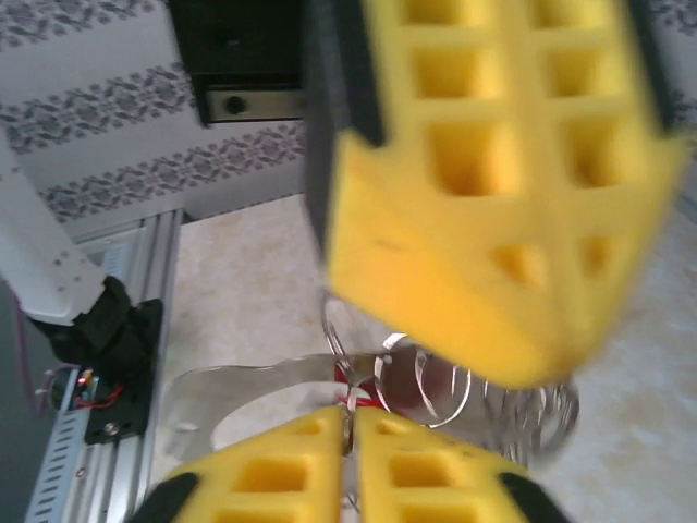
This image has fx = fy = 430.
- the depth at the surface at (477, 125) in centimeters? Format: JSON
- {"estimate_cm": 5.6}
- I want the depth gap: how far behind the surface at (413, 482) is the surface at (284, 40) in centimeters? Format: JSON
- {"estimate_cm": 2.2}
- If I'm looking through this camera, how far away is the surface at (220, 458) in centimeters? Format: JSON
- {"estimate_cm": 6.9}
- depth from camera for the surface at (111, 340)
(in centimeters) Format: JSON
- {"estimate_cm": 47.2}
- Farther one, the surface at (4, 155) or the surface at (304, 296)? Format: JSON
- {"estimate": "surface at (304, 296)"}
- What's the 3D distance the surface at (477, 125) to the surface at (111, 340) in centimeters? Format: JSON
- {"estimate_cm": 51.1}
